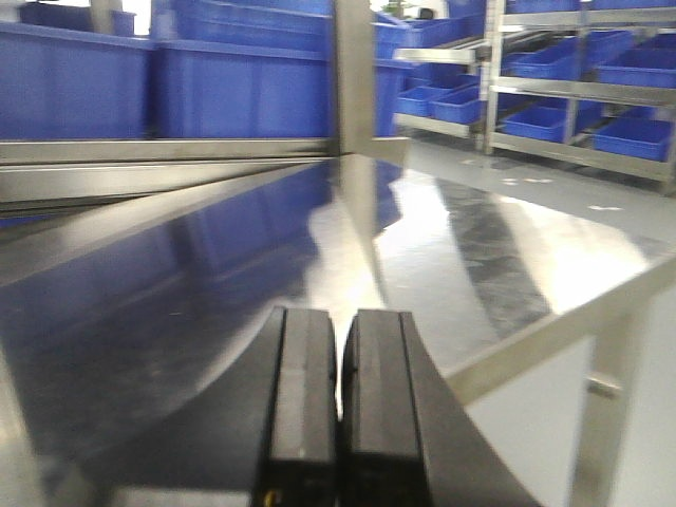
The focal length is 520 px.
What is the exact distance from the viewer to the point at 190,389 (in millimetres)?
308

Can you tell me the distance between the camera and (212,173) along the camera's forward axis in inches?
28.37

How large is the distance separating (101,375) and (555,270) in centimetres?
36.4

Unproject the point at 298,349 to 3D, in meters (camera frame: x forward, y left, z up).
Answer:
(0.098, 0.005, -0.022)

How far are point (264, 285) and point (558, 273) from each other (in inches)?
9.90

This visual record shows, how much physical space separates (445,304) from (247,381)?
1.086 ft

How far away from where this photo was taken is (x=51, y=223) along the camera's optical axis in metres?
0.68

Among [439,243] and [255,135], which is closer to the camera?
[439,243]

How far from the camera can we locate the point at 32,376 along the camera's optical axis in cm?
32.0

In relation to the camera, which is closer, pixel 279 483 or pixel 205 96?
pixel 279 483

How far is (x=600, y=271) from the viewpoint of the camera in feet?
1.49

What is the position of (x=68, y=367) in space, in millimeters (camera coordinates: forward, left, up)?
(329, 162, -84)

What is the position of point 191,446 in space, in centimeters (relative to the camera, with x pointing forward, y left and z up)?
(6.7, 1.7, -2.8)

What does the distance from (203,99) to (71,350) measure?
1.756 ft

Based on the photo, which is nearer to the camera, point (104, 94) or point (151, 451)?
point (151, 451)

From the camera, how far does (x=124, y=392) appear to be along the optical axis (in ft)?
1.00

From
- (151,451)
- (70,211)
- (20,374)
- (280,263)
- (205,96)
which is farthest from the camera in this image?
(205,96)

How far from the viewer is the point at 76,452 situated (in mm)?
262

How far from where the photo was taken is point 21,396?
30.2cm

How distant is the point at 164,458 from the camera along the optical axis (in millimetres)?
64

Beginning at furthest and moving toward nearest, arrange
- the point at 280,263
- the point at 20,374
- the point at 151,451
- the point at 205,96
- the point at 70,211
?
the point at 205,96 > the point at 70,211 > the point at 280,263 > the point at 20,374 > the point at 151,451

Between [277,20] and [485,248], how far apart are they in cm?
49.6

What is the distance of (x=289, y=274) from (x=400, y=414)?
0.37m
